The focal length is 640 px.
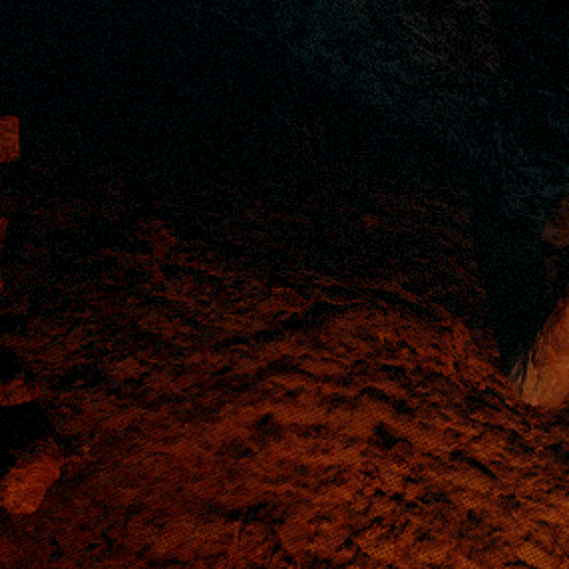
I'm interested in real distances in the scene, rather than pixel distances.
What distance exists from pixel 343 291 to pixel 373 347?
0.32m

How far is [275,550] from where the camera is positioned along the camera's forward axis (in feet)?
8.29

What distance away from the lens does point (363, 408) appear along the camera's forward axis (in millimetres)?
2935

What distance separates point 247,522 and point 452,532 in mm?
805

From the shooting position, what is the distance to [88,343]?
2.82 meters

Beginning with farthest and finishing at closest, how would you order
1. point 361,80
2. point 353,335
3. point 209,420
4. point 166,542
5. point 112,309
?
point 361,80
point 353,335
point 112,309
point 209,420
point 166,542

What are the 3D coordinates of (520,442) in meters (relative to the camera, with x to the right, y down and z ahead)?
(1.11, 0.72, 3.00)

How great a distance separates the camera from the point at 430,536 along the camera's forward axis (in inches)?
104

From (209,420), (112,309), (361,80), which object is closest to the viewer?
(209,420)

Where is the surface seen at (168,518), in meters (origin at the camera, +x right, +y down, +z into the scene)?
(-0.36, 0.77, 2.51)

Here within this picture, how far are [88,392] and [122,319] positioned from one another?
0.32 m

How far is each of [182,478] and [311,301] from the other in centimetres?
94

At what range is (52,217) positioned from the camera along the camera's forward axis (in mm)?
3154

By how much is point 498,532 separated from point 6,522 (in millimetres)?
1770

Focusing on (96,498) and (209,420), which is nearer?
(96,498)

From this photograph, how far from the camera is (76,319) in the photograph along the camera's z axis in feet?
9.40

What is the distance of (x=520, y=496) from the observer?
2.82 m

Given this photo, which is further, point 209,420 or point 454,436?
point 454,436

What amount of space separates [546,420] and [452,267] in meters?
0.99

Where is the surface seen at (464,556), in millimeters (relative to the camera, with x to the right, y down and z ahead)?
(722, 1029, 2625)

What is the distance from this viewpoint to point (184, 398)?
2.75m

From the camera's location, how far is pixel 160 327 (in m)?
2.89

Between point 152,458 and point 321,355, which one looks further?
point 321,355
